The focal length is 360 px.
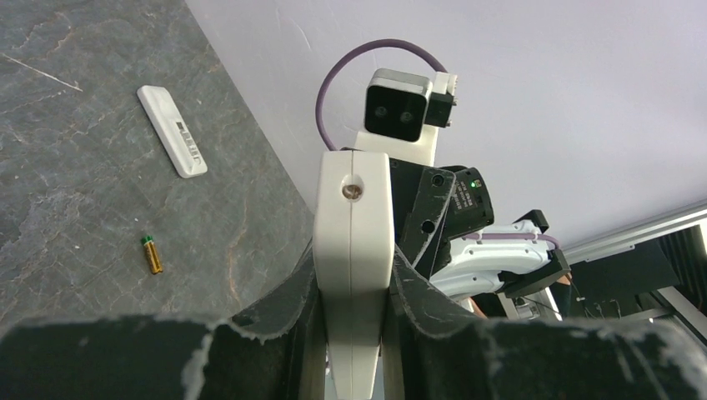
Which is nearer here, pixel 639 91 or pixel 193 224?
pixel 193 224

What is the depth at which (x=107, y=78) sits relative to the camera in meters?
0.437

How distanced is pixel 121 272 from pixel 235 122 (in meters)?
0.376

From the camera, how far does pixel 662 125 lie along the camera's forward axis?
0.686 meters

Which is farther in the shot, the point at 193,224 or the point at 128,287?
the point at 193,224

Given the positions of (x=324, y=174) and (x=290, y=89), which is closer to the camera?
(x=324, y=174)

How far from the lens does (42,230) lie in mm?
311

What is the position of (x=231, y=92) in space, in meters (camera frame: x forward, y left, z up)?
(0.696, 0.248, 0.210)

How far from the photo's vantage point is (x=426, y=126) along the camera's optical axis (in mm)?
257

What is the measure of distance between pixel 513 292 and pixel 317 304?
1.583 ft

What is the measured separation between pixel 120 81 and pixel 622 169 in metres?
0.889

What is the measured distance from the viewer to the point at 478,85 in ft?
2.296

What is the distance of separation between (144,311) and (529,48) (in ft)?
2.393

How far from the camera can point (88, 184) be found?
1.195ft

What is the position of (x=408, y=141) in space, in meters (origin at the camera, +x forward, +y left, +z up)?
(0.259, -0.035, 0.043)

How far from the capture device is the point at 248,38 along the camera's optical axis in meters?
0.715

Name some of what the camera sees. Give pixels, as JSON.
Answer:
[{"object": "purple cable", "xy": [392, 42]}]

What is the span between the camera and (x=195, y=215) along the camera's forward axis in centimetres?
48.2
